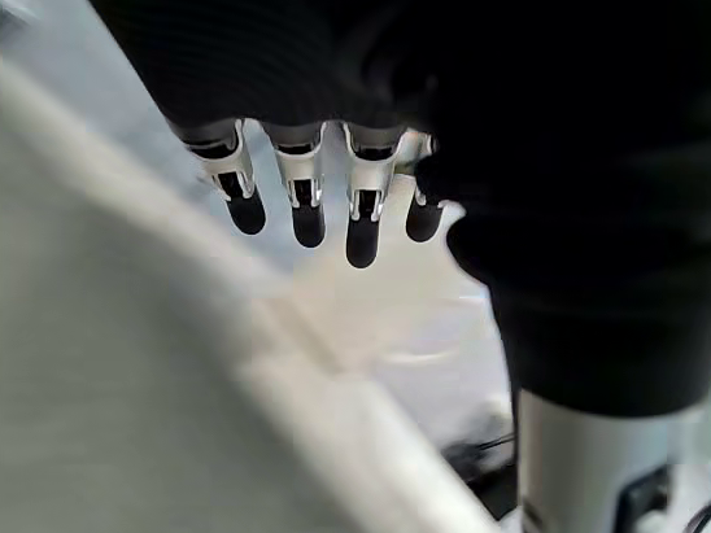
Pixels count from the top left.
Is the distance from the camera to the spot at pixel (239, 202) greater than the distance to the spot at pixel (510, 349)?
yes
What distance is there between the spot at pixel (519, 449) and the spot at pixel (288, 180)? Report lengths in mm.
124 millimeters
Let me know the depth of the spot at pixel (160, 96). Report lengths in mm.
76 millimeters
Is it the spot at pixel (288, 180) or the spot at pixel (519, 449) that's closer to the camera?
the spot at pixel (519, 449)
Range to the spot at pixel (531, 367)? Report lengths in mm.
64 millimeters
